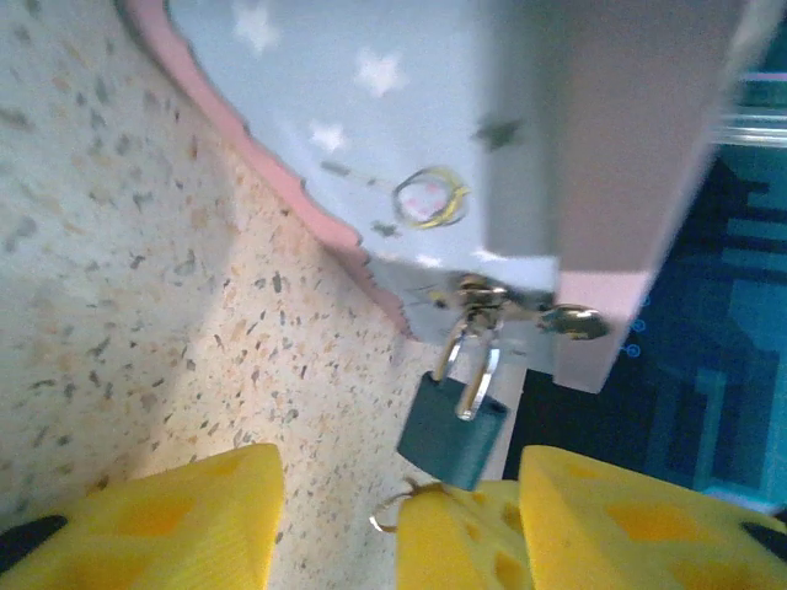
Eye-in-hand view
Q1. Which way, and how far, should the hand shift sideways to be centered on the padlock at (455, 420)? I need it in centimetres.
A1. right by 1.4 cm

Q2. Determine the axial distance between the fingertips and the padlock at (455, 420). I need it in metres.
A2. 0.027 m

